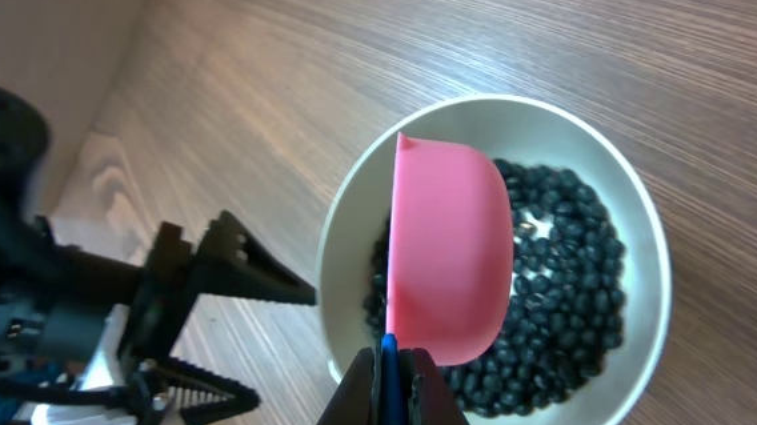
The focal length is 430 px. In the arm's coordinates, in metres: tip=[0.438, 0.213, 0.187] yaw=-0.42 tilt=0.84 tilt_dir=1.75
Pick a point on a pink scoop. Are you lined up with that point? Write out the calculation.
Pink scoop: pixel (451, 219)
Going straight down, the gripper lands at: (461, 356)
Offset right in the image ≈ 0.002 m
Offset up in the image ≈ 0.038 m
Image right, in the arm's axes = (cos(yaw), sin(yaw)) = (cos(-0.42), sin(-0.42)) = (0.913, -0.408)
Image up, in the arm's axes = (-sin(yaw), cos(yaw)) = (0.408, 0.913)
Move = offset right · image right + offset up · image up = 0.002 · (0.913, -0.408) + 0.038 · (0.408, 0.913) = (0.017, 0.034) m
New position = tip + move = (0.438, 0.213) + (0.017, 0.034) = (0.455, 0.247) m
Length of the move = √(0.017² + 0.034²) = 0.038 m
Lined up (within 0.02 m)? 0.038 ≥ 0.02, so no
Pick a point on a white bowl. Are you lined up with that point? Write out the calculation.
White bowl: pixel (516, 127)
Going straight down, the gripper lands at: (461, 356)
Offset right in the image ≈ -0.003 m
Offset up in the image ≈ 0.103 m
Image right, in the arm's axes = (cos(yaw), sin(yaw)) = (cos(-0.42), sin(-0.42)) = (0.913, -0.408)
Image up, in the arm's axes = (-sin(yaw), cos(yaw)) = (0.408, 0.913)
Move = offset right · image right + offset up · image up = -0.003 · (0.913, -0.408) + 0.103 · (0.408, 0.913) = (0.039, 0.095) m
New position = tip + move = (0.438, 0.213) + (0.039, 0.095) = (0.477, 0.308) m
Length of the move = √(0.039² + 0.095²) = 0.103 m
Lined up (within 0.02 m)? 0.103 ≥ 0.02, so no
